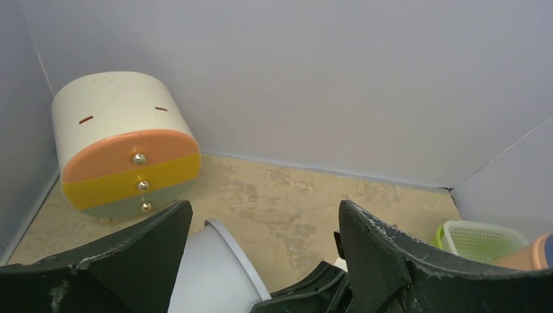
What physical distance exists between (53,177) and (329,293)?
0.639 metres

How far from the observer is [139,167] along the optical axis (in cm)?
47.9

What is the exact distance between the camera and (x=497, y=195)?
83.6 cm

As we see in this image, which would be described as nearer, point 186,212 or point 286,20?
point 186,212

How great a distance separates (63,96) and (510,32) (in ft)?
2.812

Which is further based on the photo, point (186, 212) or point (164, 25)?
point (164, 25)

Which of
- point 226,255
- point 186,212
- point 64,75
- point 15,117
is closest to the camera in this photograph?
point 186,212

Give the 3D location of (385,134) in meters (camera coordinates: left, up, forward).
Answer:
(-0.283, 0.069, 0.757)

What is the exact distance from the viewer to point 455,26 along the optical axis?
547 mm

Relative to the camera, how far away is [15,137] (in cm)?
51.3

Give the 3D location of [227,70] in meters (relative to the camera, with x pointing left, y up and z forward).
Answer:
(0.113, 0.188, 0.596)

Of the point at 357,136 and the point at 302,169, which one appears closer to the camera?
the point at 357,136

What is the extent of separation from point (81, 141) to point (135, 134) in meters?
0.078

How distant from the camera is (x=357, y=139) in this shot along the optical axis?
766 mm

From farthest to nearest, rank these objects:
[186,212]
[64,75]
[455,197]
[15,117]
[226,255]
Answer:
[455,197]
[64,75]
[15,117]
[226,255]
[186,212]

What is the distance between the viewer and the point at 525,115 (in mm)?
731

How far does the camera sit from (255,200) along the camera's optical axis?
71.7 cm

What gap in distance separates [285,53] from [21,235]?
619 millimetres

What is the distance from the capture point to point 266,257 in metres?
0.631

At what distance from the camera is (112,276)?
0.075 meters

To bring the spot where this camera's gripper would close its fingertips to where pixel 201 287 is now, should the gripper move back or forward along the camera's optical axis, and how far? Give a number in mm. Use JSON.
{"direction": "forward", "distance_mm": 179}

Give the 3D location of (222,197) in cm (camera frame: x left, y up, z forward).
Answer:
(14.3, -9.5, 69.6)

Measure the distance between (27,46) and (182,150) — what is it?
1.150 feet

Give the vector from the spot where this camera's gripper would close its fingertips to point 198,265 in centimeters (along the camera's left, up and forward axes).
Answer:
(9.4, -10.6, 19.7)

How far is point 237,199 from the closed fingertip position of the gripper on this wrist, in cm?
56.9

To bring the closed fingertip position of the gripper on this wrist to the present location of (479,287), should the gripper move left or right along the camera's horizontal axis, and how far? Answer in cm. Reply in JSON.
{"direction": "right", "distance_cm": 4.1}

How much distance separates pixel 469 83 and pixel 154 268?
76.6cm
